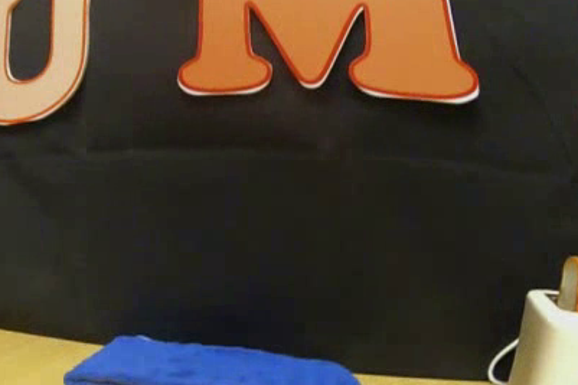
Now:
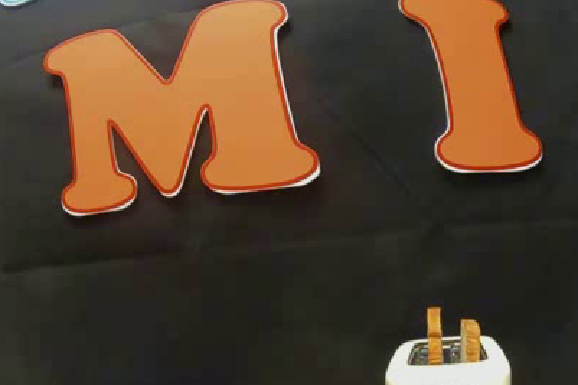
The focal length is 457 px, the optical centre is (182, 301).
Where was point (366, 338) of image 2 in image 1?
[487, 282]
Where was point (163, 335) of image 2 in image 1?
[274, 242]
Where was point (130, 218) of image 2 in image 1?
[257, 105]
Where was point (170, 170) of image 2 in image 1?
[314, 61]
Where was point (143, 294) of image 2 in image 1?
[259, 193]
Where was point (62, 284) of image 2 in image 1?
[162, 172]
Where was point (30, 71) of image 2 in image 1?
out of view
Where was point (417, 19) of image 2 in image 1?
out of view
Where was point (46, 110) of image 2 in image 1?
out of view
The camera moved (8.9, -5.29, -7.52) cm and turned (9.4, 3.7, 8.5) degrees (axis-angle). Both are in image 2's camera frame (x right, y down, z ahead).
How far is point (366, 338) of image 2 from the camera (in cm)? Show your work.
Match in image 1: (487, 282)
Lens distortion: too large to triangulate
Depth: about 51.2 cm
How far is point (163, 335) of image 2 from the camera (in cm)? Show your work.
Match in image 1: (274, 242)
Lens distortion: too large to triangulate
Depth: about 58.8 cm
